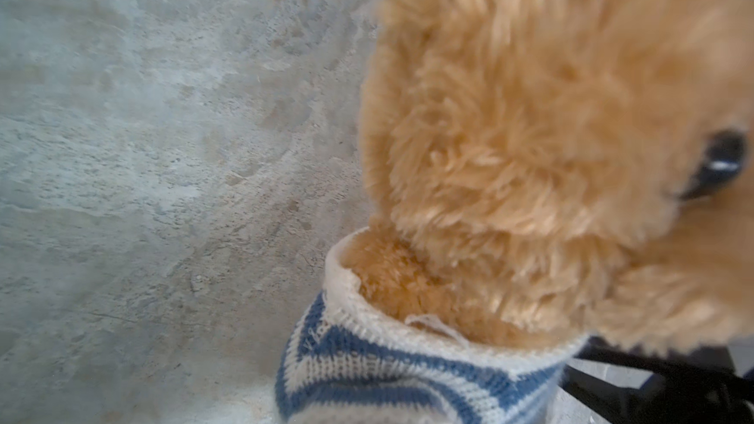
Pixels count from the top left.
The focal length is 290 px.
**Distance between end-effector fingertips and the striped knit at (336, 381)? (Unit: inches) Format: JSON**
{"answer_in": 1.0}

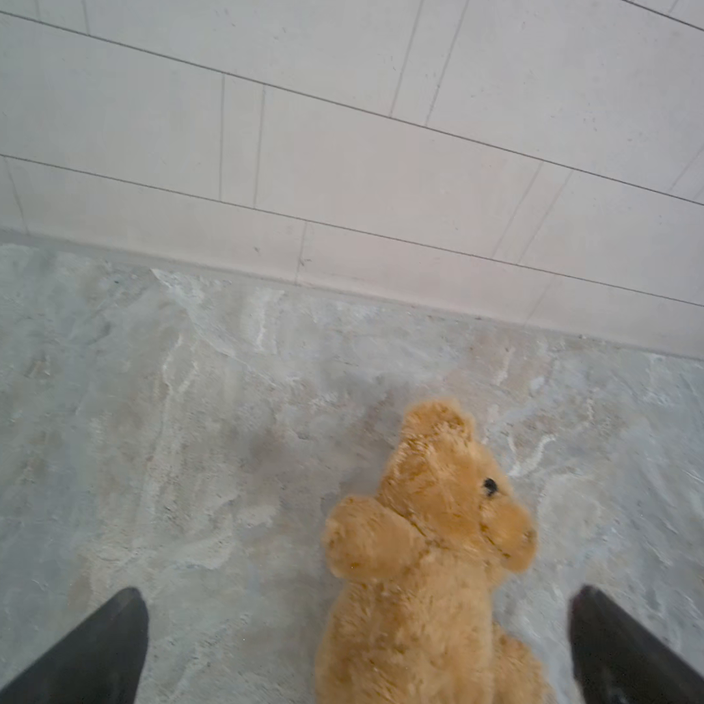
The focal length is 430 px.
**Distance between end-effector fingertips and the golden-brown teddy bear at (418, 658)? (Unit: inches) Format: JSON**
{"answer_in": 6.9}

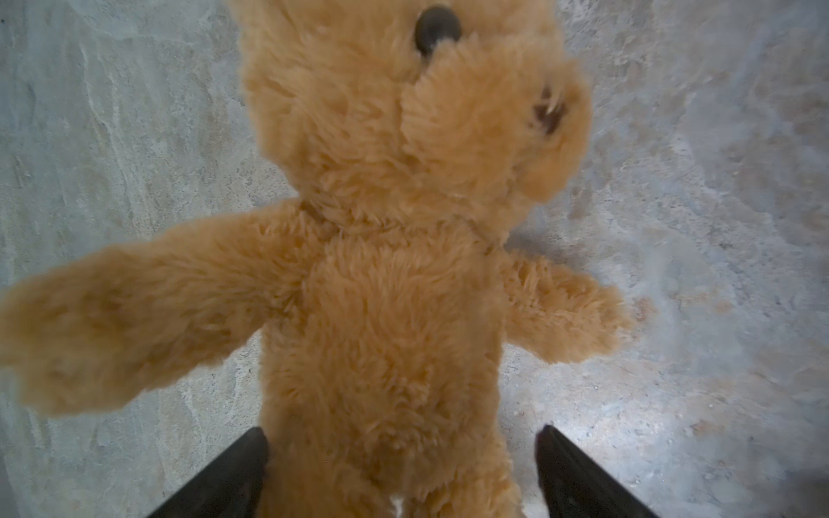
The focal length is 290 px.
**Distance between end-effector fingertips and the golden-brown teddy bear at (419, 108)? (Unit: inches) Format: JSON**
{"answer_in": 3.7}

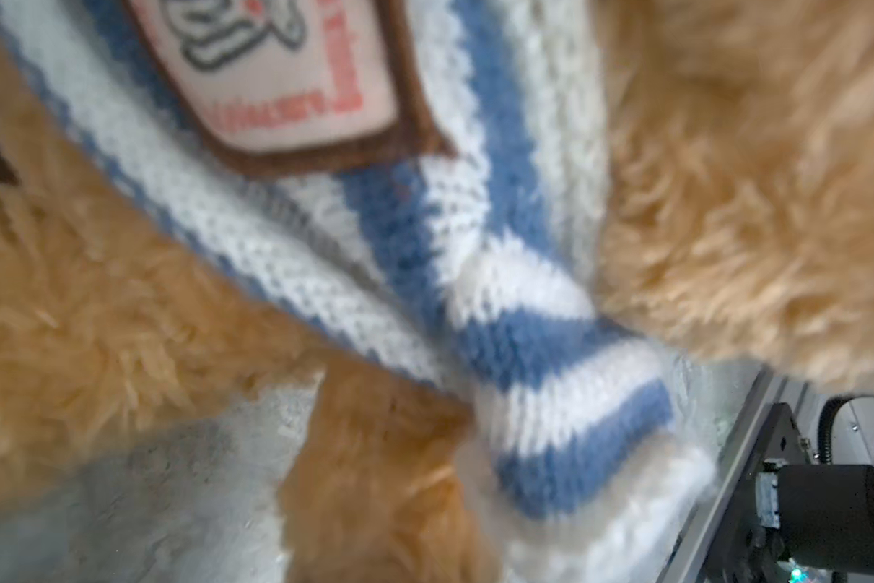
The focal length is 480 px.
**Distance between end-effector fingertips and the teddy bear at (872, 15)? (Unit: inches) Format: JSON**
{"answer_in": 3.9}

